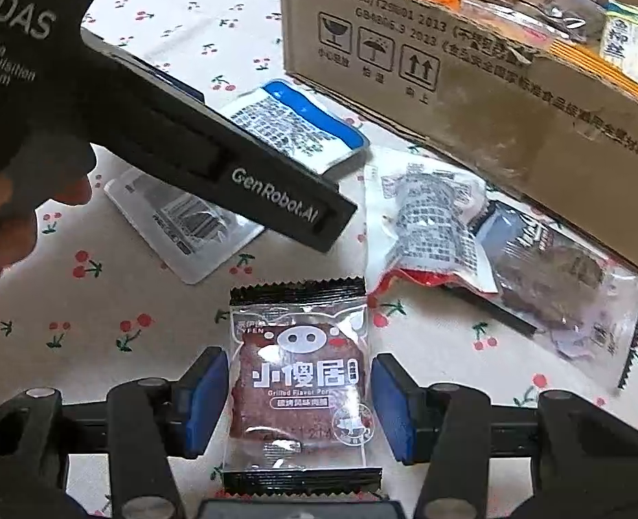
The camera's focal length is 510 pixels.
Question: How much distance separates the camera from the spot at <361, 88>?
Answer: The spot at <361, 88> sits about 25.2 cm away.

Question: What's the range from the camera to the spot at <208, 359>?
Answer: The camera is 12.2 cm from the spot at <208, 359>.

Question: I'd like the distance from the camera to the spot at <434, 153>.
Answer: It's roughly 25.1 cm from the lens.

Question: Estimate the camera's range to the spot at <204, 230>.
Answer: Somewhere near 22.0 cm.

